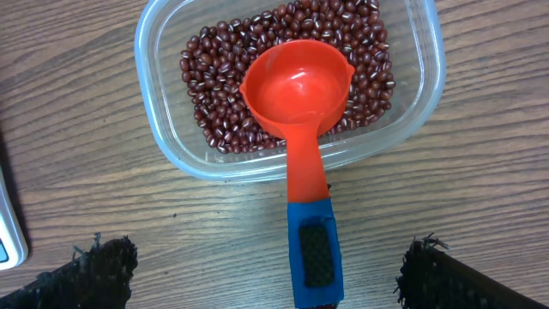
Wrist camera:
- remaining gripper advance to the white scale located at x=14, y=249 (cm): 10.9
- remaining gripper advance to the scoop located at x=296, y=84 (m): 0.116
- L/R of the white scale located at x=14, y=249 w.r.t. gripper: left
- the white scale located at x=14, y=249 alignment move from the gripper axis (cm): left: 22.3, down: 10.3
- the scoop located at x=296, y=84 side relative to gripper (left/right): right
